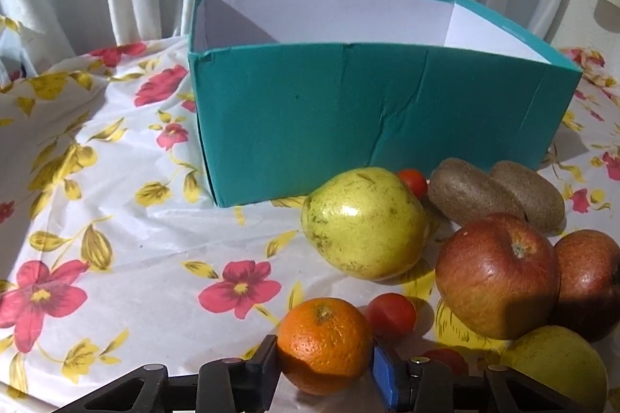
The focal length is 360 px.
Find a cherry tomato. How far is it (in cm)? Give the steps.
Position in the image: (392, 316)
Endpoints: (379, 294), (405, 338)
Span in the image = sqrt((405 - 379)^2 + (338 - 294)^2) = 51 px
True span: about 2.6 cm
Distance from the camera = focal length * true span / span in the image = 360 * 2.6 / 51 = 18.4 cm
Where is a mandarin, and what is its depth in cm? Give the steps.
Position in the image: (325, 345)
Endpoints: (321, 298), (329, 394)
Span in the image = sqrt((329 - 321)^2 + (394 - 298)^2) = 96 px
True span: about 3.7 cm
Distance from the camera = focal length * true span / span in the image = 360 * 3.7 / 96 = 13.9 cm
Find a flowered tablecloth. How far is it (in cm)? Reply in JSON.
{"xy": [97, 239], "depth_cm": 20.9}
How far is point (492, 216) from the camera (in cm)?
17.0
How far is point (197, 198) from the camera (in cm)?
23.2
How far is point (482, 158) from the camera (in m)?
0.250
